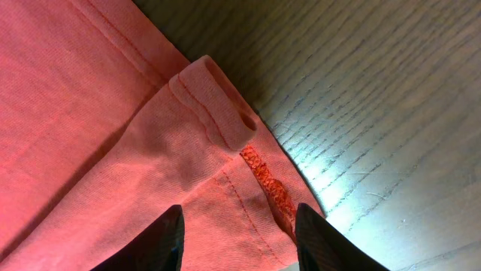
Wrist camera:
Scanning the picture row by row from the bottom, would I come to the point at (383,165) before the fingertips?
No.

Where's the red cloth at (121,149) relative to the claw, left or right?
Hmm, left.

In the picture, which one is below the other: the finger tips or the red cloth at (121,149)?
The finger tips appear below the red cloth at (121,149) in the picture.

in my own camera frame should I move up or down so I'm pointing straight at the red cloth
Up, toward the red cloth.

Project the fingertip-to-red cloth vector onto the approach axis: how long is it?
28 mm or so.

